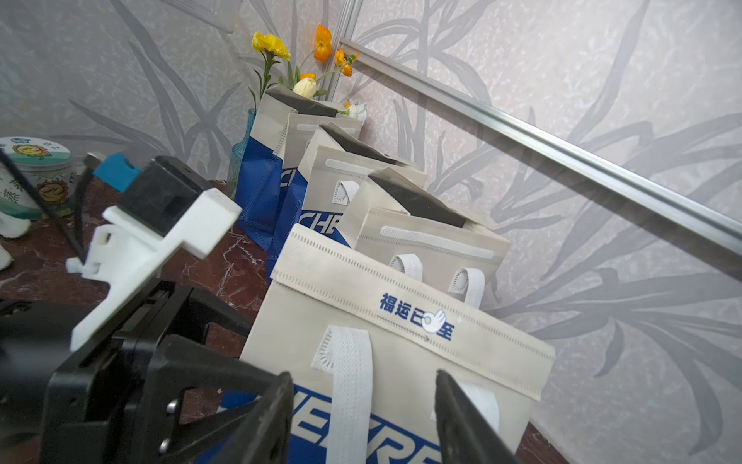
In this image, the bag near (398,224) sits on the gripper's right.
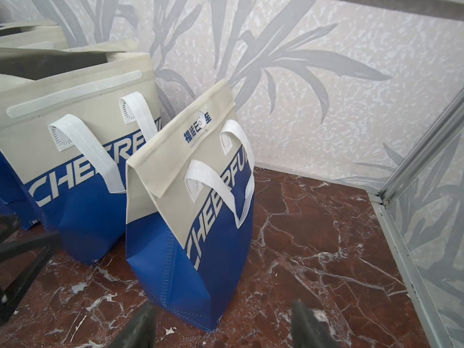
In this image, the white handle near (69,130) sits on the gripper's left.
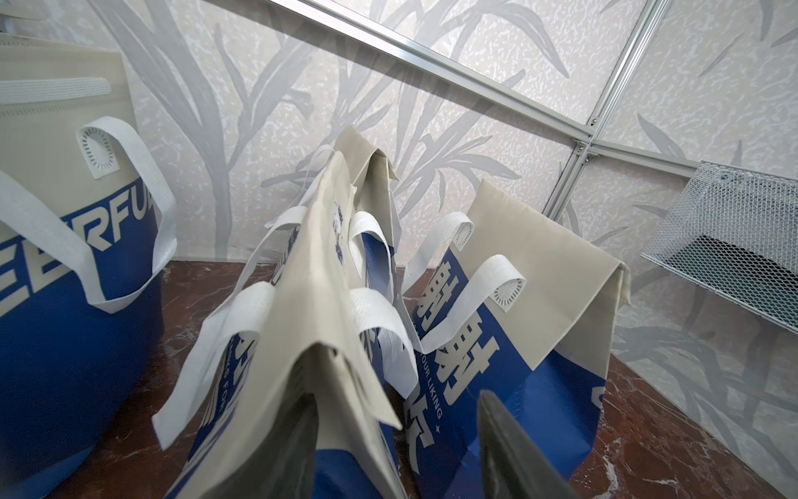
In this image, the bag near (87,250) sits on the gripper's left.
